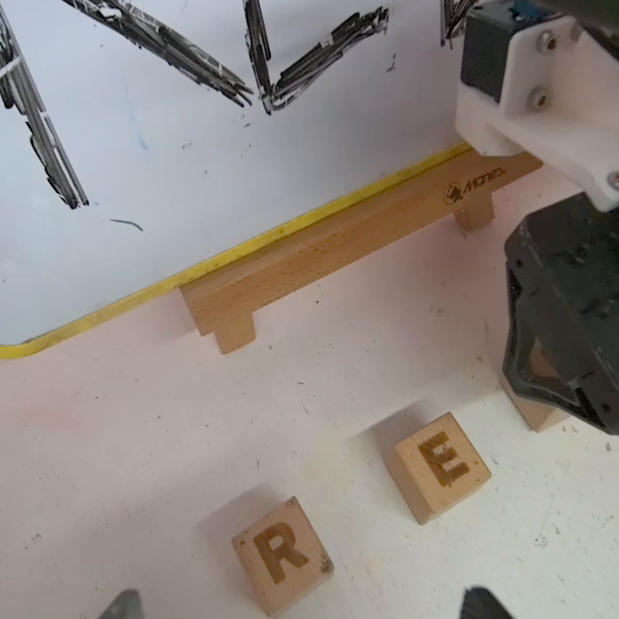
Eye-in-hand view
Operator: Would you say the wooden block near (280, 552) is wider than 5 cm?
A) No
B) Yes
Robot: A
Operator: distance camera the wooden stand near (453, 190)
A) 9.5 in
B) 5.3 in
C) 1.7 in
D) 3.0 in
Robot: A
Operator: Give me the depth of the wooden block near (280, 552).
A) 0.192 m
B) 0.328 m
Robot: A
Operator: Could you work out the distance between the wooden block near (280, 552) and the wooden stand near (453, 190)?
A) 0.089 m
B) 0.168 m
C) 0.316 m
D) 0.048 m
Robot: B
